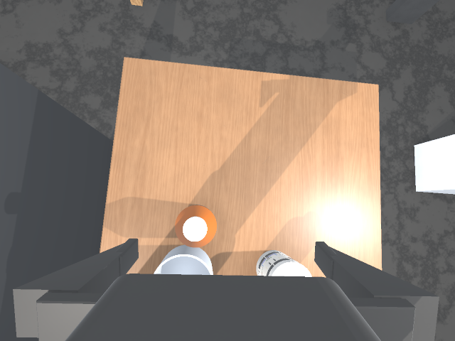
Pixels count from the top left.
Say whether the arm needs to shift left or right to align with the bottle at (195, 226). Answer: left
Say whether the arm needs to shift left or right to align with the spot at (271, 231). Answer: right
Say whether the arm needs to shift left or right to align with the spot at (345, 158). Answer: right
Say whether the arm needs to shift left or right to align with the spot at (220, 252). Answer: left
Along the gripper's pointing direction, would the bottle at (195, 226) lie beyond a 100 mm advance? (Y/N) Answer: Y
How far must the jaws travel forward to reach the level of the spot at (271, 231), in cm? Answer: 30 cm
